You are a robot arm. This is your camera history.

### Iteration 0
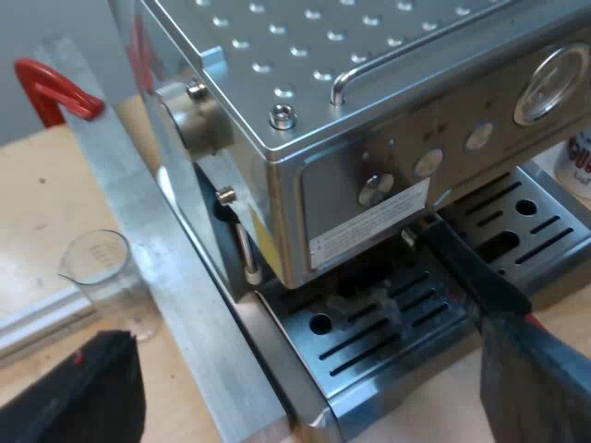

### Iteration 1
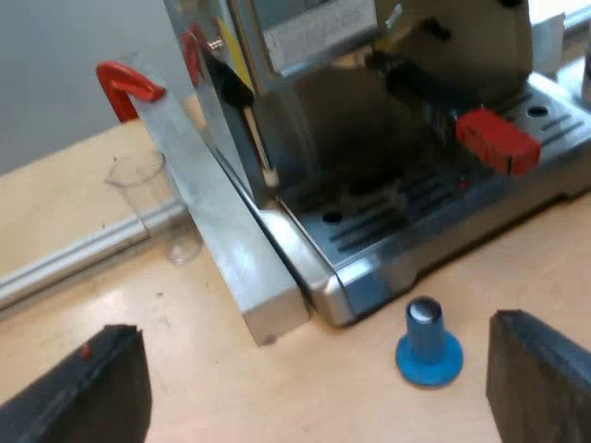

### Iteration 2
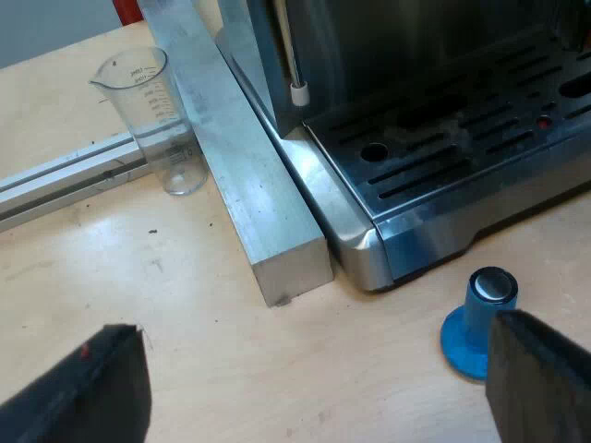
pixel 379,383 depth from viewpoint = 34 cm
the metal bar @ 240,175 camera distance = 41 cm
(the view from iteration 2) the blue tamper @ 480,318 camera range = 30 cm
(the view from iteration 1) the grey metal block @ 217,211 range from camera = 54 cm
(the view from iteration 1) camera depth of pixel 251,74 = 33 cm
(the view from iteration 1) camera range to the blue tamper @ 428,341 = 40 cm
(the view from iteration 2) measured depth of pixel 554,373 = 9 cm
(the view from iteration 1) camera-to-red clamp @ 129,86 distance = 72 cm
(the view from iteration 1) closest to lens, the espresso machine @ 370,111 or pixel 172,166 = the espresso machine @ 370,111
